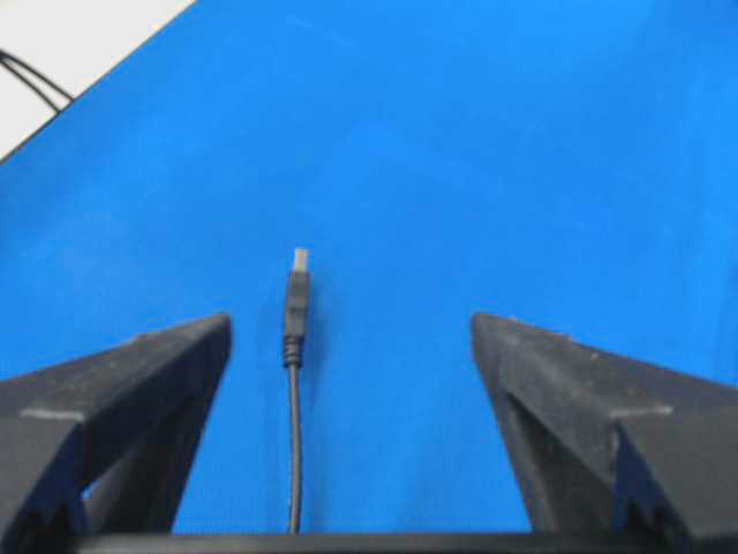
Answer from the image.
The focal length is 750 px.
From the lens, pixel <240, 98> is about 13.8 in away.
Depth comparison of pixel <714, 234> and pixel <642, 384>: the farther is pixel <714, 234>.
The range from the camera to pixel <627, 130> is 15.0 in.
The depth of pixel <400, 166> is 13.3 in.
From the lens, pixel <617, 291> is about 12.3 in away.
